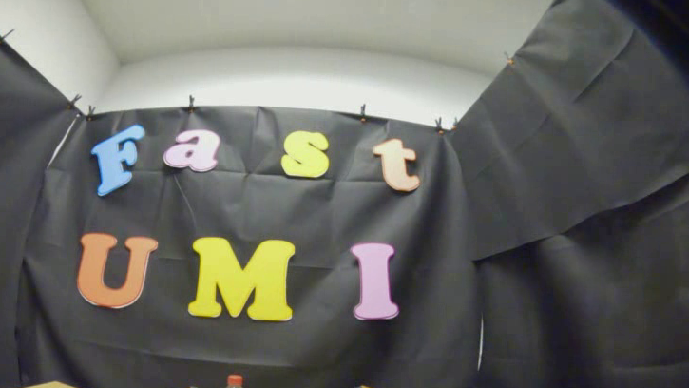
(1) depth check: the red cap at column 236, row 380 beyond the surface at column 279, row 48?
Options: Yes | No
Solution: No
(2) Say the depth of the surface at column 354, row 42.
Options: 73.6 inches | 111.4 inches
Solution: 73.6 inches
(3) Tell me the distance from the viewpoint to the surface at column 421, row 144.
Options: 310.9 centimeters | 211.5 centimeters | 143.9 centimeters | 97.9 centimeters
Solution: 143.9 centimeters
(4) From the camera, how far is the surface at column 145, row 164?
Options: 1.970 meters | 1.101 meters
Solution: 1.101 meters
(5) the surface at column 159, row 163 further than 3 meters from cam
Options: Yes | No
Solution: No
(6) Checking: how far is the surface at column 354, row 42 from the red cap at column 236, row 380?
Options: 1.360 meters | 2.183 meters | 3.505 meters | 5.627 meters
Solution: 2.183 meters
